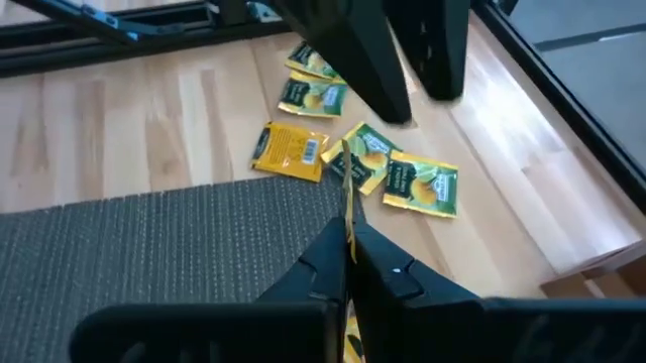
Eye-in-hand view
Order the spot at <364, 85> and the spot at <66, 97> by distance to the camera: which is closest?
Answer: The spot at <364, 85>
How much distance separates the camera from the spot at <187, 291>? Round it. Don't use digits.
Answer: Twenty-nine centimetres
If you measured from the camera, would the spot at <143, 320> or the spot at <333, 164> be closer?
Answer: The spot at <143, 320>
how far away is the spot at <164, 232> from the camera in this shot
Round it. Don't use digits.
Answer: Thirty-one centimetres
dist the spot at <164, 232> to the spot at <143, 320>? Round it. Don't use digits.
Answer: Thirty-one centimetres
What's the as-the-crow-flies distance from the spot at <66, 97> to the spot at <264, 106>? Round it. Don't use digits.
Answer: Twenty-four centimetres
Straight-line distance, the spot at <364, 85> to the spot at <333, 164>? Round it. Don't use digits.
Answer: Twenty-six centimetres
